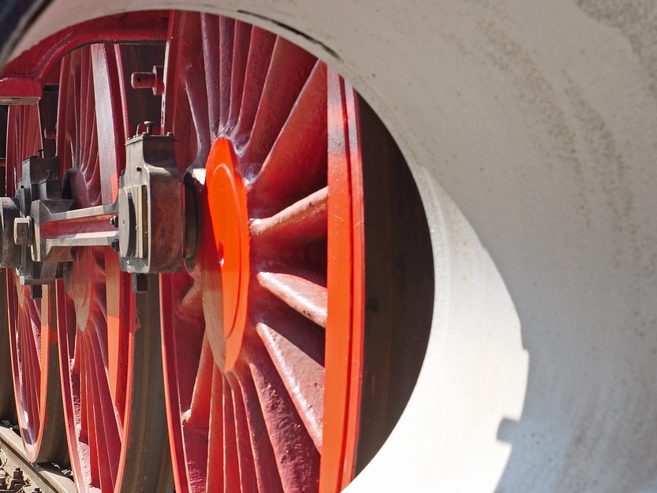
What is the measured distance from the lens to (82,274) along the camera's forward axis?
4133 millimetres

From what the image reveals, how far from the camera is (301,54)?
2.33 metres

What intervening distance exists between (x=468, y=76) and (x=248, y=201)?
1.17 metres

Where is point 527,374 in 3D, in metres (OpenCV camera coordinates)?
(0.28, 0.18, 1.32)

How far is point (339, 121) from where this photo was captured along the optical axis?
1909mm

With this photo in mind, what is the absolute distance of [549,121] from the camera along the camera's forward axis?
1195 millimetres

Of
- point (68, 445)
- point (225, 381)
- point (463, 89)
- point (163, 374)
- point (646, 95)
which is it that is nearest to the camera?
point (646, 95)

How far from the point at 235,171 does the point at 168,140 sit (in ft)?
1.41

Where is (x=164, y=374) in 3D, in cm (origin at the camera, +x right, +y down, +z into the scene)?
(-54, 42, 310)

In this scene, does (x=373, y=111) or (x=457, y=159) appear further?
(x=373, y=111)

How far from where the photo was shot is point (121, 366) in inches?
142

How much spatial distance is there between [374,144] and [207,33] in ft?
3.98

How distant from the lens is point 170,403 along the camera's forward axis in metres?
3.07

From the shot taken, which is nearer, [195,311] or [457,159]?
[457,159]

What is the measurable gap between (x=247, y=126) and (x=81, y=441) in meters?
2.32

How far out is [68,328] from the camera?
464 centimetres

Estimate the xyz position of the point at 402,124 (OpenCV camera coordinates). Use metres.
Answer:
(0.12, -0.19, 1.51)

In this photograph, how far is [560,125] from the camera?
3.89 ft

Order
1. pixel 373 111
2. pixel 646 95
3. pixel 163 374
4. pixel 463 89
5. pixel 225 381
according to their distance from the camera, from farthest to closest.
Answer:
pixel 163 374 → pixel 225 381 → pixel 373 111 → pixel 463 89 → pixel 646 95

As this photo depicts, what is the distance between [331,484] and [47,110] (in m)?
3.81

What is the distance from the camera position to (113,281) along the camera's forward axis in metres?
3.64

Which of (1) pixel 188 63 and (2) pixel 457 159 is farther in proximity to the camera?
(1) pixel 188 63

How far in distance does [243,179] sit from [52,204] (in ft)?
6.64
